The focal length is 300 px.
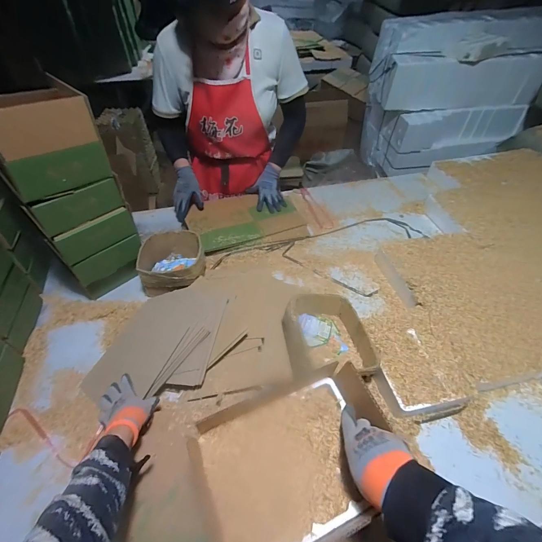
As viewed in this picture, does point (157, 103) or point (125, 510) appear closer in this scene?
point (125, 510)

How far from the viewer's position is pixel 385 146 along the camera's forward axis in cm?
201.4

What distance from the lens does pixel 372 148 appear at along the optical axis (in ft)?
6.995

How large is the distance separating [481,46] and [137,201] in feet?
6.923

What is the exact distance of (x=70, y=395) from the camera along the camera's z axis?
2.427 feet

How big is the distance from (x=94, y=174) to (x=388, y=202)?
1076mm

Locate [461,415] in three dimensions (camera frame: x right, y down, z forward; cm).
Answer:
(43.9, 33.2, 69.5)

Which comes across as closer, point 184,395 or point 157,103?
point 184,395

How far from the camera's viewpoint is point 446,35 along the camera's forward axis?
1692 millimetres

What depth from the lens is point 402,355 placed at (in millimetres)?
727

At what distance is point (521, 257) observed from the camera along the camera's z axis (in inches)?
37.60

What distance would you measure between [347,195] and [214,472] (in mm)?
1144

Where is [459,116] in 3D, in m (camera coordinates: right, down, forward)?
(1.122, -0.921, 1.797)

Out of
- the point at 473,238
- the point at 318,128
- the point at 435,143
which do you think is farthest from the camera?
the point at 318,128

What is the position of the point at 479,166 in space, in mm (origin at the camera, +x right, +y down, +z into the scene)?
(954, -479, 1375)

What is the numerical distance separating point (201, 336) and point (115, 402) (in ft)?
0.721

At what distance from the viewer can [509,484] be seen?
0.605 m

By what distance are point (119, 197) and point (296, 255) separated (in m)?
0.572

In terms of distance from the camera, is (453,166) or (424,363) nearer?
(424,363)

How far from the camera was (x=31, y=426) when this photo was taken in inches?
27.38

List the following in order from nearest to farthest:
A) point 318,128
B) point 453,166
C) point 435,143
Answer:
point 453,166 → point 435,143 → point 318,128

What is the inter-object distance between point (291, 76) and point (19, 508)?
1.365 meters

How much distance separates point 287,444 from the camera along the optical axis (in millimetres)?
465
